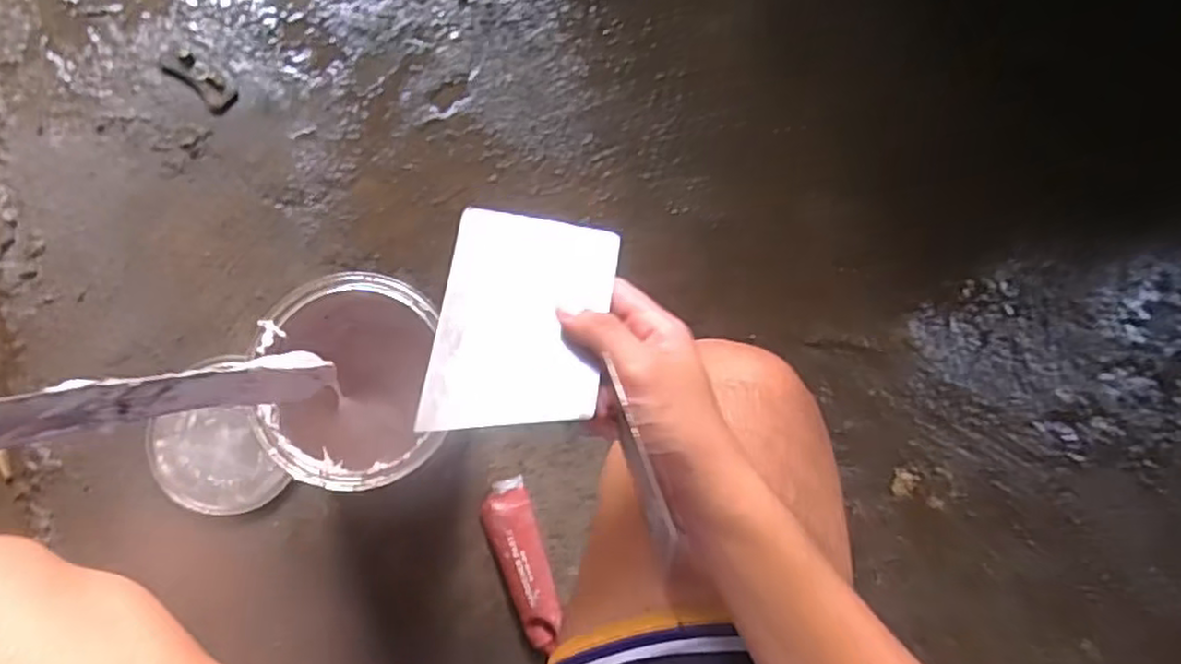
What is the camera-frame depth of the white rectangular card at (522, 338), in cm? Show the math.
Opposite edges: (538, 217), (504, 426)
Real size parallel to the image plane ~ 12.1 cm
Size in pixels = sqrt((538 - 504)**2 + (426 - 217)**2) = 212 px
Focal length ~ 710 px
Depth = focal length * real size / size in pixels = 710 * 12.1 / 212 = 40.5 cm
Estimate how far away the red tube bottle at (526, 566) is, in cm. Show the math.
Opposite edges: (496, 482), (549, 656)
Real size parallel to the image plane ~ 18.2 cm
Size in pixels = sqrt((549 - 496)**2 + (656 - 482)**2) = 182 px
Depth = focal length * real size / size in pixels = 710 * 18.2 / 182 = 71.0 cm
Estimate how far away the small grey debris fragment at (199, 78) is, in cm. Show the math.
Opposite edges: (168, 53), (232, 107)
Real size parallel to the image plane ~ 9.2 cm
Size in pixels = sqrt((232 - 168)**2 + (107 - 53)**2) = 84 px
Depth = focal length * real size / size in pixels = 710 * 9.2 / 84 = 77.8 cm
